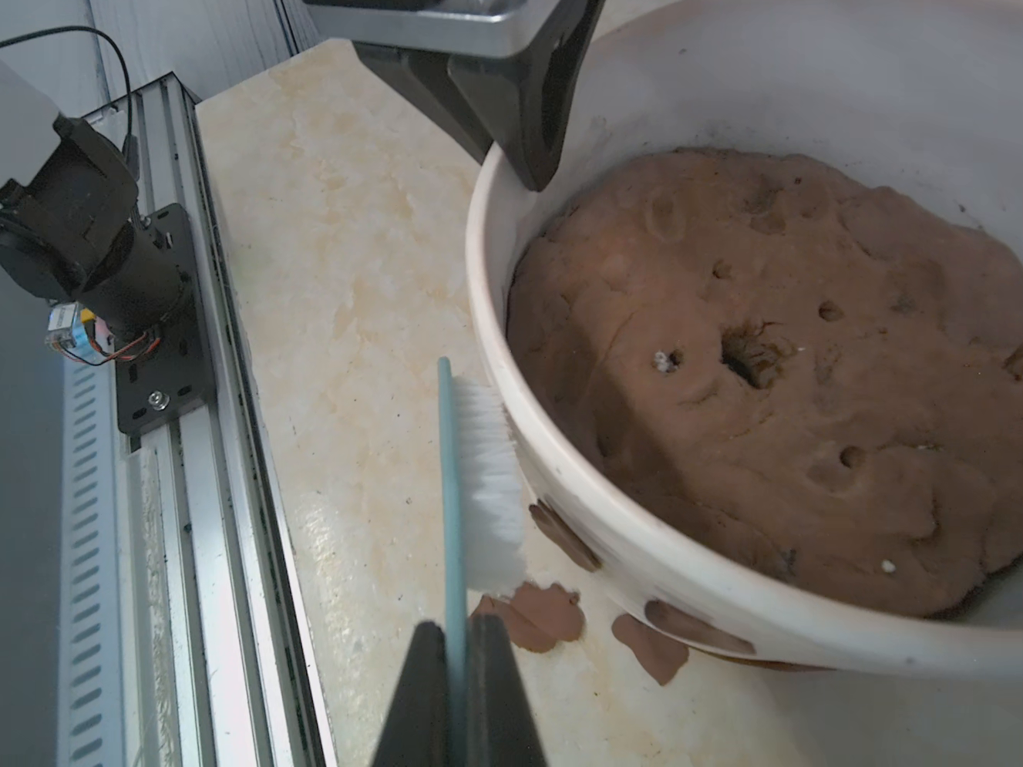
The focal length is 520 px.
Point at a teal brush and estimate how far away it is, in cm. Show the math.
Position in the image: (482, 563)
Edge pixels: (445, 561), (523, 559)
Apparent size = √((523 − 445)² + (561 − 559)²) = 78 px
True size ≈ 1.6 cm
Depth = focal length × true size / apparent size = 520 × 1.6 / 78 = 10.7 cm
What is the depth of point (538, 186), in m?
0.185
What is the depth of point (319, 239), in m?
0.413
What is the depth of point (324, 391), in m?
0.348
